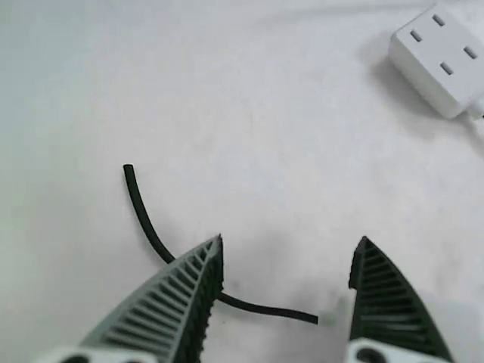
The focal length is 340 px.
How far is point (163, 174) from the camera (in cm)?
18.7
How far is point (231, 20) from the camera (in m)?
0.21
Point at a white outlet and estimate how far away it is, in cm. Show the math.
Position in the image: (442, 57)
Edges: (409, 22), (477, 99)
Size in the image = sqrt((477 - 409)^2 + (99 - 22)^2) = 103 px
Physical size ≈ 5.0 cm
Distance from the camera = focal length * physical size / size in the image = 340 * 5.0 / 103 = 16.5 cm
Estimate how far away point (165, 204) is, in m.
0.18
